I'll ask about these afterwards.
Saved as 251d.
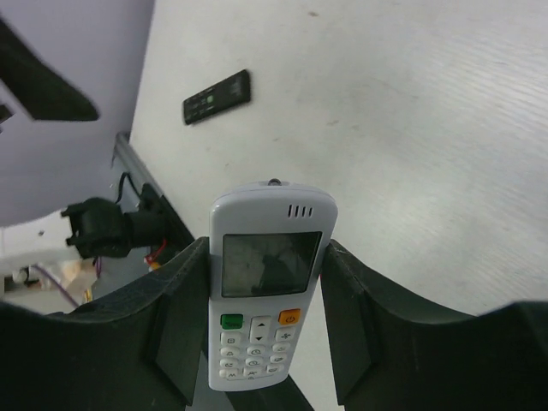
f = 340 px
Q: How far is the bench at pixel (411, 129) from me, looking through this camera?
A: The z-distance from the camera to the bench at pixel (411, 129) is 10.4 in.
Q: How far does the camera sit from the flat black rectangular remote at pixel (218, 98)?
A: The range from the camera to the flat black rectangular remote at pixel (218, 98) is 17.2 in.
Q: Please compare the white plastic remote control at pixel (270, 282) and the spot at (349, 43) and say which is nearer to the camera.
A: Between the spot at (349, 43) and the white plastic remote control at pixel (270, 282), the nearer to the camera turns out to be the white plastic remote control at pixel (270, 282).
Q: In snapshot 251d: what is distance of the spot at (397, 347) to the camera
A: The spot at (397, 347) lies at roughly 2.4 in from the camera.
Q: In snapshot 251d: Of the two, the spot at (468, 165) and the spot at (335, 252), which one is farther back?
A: Seen from the camera, of the spot at (468, 165) and the spot at (335, 252) the further one is the spot at (468, 165).
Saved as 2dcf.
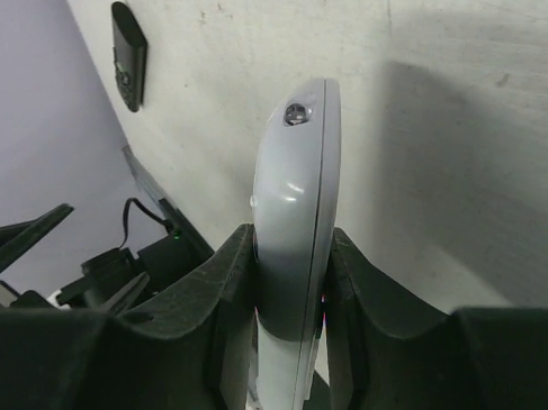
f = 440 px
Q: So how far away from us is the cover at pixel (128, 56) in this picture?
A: The camera sees the cover at pixel (128, 56) at a depth of 13.7 in.
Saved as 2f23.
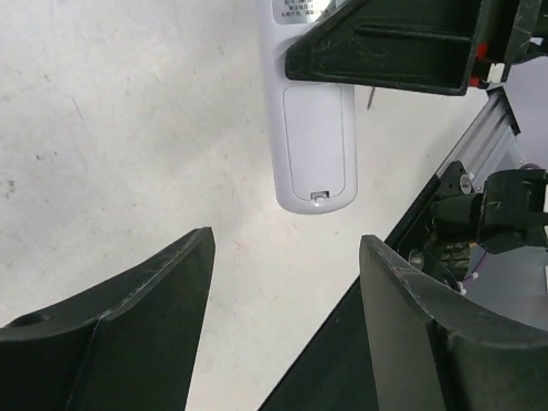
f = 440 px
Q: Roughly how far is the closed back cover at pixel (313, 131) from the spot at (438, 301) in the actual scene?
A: The 3D distance between the closed back cover at pixel (313, 131) and the spot at (438, 301) comes to 5.3 in.
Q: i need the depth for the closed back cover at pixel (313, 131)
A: Measured from the camera, the closed back cover at pixel (313, 131) is 8.2 in away.
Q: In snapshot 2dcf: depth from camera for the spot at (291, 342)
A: The distance between the lens and the spot at (291, 342) is 5.2 in.
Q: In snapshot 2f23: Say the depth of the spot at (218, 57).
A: The z-distance from the camera to the spot at (218, 57) is 15.4 in.
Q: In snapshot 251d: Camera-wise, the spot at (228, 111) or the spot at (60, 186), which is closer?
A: In the comparison between the spot at (228, 111) and the spot at (60, 186), the closer to the camera is the spot at (228, 111).
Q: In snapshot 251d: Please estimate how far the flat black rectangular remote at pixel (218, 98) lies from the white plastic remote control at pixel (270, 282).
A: Going straight from the flat black rectangular remote at pixel (218, 98) to the white plastic remote control at pixel (270, 282) covers 13.8 in.
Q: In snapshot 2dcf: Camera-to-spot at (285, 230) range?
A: As far as I can tell, the spot at (285, 230) is 4.2 in from the camera.
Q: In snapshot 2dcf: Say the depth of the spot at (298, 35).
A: In camera coordinates, the spot at (298, 35) has a depth of 6.0 in.
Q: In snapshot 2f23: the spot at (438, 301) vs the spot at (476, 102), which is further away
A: Of the pair the spot at (438, 301) and the spot at (476, 102), the one farther out is the spot at (476, 102).
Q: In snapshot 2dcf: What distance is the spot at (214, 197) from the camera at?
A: The camera depth at the spot at (214, 197) is 14.7 in.
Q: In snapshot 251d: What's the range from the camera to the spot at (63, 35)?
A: The distance between the lens and the spot at (63, 35) is 23.5 in.
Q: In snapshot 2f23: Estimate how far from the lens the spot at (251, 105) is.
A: The z-distance from the camera to the spot at (251, 105) is 16.0 in.
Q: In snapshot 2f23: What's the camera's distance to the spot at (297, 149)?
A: The range from the camera to the spot at (297, 149) is 8.4 in.
